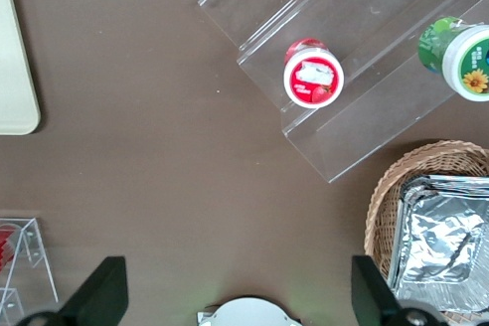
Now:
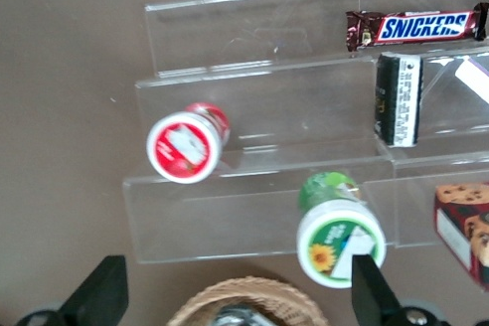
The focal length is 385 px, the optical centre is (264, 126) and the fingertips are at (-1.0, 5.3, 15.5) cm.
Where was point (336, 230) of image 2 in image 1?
[476, 53]
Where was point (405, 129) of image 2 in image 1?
out of view
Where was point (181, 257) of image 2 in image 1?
[357, 160]
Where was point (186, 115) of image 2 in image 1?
[298, 54]
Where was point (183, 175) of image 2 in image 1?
[325, 98]
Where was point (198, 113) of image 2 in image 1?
[304, 48]
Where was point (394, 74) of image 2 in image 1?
out of view
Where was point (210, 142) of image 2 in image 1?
[330, 61]
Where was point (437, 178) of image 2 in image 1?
out of view
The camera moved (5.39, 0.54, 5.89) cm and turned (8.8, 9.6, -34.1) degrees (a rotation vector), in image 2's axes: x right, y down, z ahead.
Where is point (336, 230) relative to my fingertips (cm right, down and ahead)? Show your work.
Same point in image 1: (476, 53)
Lens distortion: small
Corrected for the turn = (476, 53) rotated by (-8.8, -9.6, 34.1) degrees = (390, 217)
Parallax in x = 390 − 336 = 54 px
Pixels from centre = 390 − 264 = 126 px
Depth = (focal length × move right − pixels from centre × move ahead) / parallax = (385 × 5.39 − 126 × 5.89) / 54 = (2075.15 − 742.14) / 54 = 1333.01 / 54 = 24.7 cm
Right of the camera = (x − centre x) × depth / focal length = (336 − 264) × 24.7 / 385 = 4.6 cm
Down from the camera = (y − centre y) × depth / focal length = (230 − 126) × 24.7 / 385 = 6.7 cm
From the fingertips = (right, down, depth) − fingertips = (4.6, 6.7, 24.7) − (-1.0, 5.3, 15.5) = (5.6, 1.4, 9.2) cm
Between the fingers? no
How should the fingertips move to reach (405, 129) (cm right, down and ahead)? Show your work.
Same point in image 1: out of view, so can't triangulate
Estimated depth ≈ 31.6 cm
Right of the camera = (x − centre x) × depth / focal length = (405 − 264) × 31.6 / 385 = 11.6 cm
Down from the camera = (y − centre y) × depth / focal length = (129 − 126) × 31.6 / 385 = 0.2 cm
From the fingertips = (right, down, depth) − fingertips = (11.6, 0.2, 31.6) − (-1.0, 5.3, 15.5) = (12.6, -5.1, 16.1) cm
Between the fingers? no
